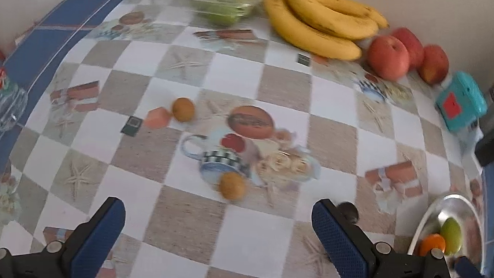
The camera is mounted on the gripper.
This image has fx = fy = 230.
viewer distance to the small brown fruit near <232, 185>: 0.19m
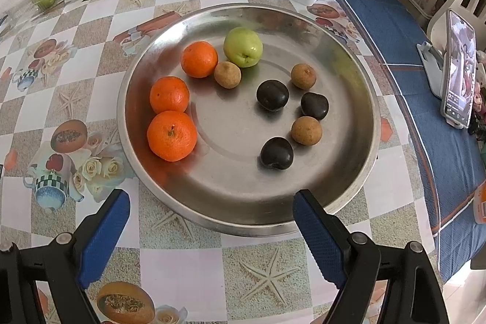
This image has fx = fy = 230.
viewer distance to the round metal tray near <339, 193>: 0.14m
